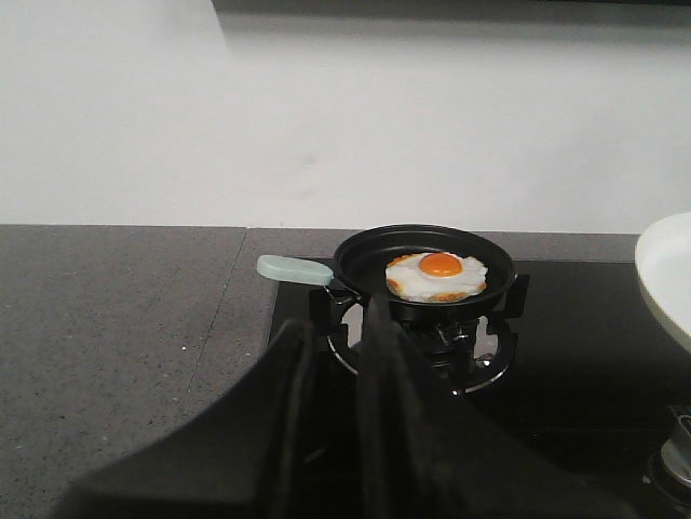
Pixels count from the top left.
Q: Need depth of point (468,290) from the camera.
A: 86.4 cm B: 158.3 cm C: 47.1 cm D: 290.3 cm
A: C
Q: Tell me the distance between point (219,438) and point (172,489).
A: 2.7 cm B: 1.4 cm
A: B
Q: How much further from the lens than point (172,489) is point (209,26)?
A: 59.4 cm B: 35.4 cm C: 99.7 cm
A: A
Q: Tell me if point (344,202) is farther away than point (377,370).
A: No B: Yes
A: B
